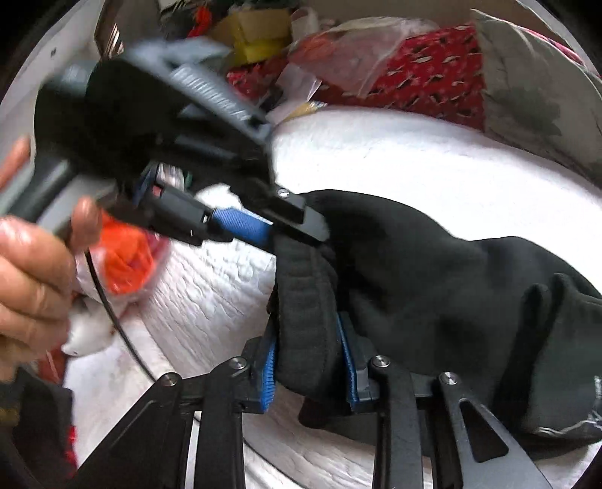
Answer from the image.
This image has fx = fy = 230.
Measure the straight-line distance from pixel column 325, row 106 to pixel column 190, row 312. (in centimeters)
Answer:
Close to 58.9 centimeters.
What's the depth of pixel column 438, row 180 in this frame in centimeters?
Answer:
Roughly 25.7 centimeters.
Depth-wise, which is further back, pixel column 436, row 361 or pixel column 143, row 293?
Answer:
I'd go with pixel column 143, row 293.
From where the camera stands, is pixel column 190, row 312 or pixel column 435, row 114 closer?
Answer:
Going with pixel column 190, row 312.
